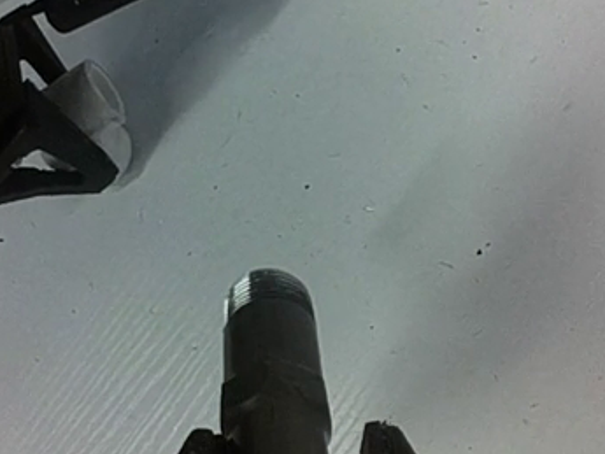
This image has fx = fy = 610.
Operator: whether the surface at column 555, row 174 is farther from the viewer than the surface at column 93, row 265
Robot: no
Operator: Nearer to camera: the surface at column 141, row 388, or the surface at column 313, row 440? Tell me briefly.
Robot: It's the surface at column 313, row 440.
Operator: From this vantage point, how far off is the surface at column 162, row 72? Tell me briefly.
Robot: Approximately 30.5 cm.
